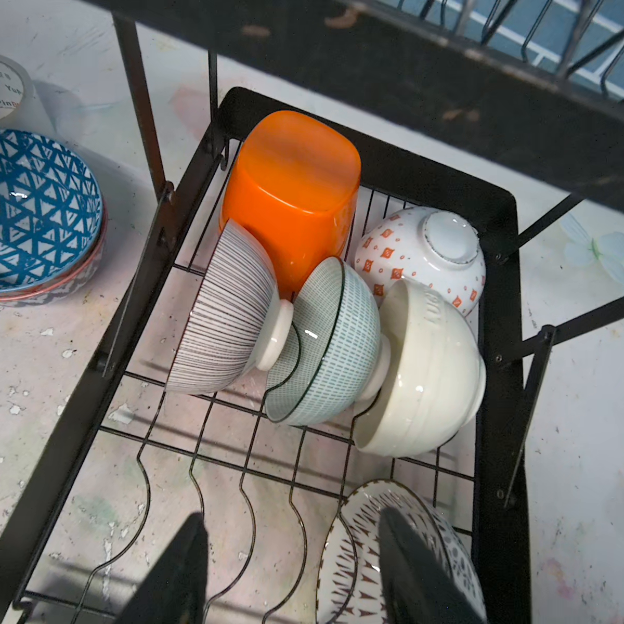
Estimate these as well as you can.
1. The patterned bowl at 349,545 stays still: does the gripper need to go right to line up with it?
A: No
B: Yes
B
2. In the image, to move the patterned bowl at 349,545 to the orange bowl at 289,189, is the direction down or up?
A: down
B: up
B
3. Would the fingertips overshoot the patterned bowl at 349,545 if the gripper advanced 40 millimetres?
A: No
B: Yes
A
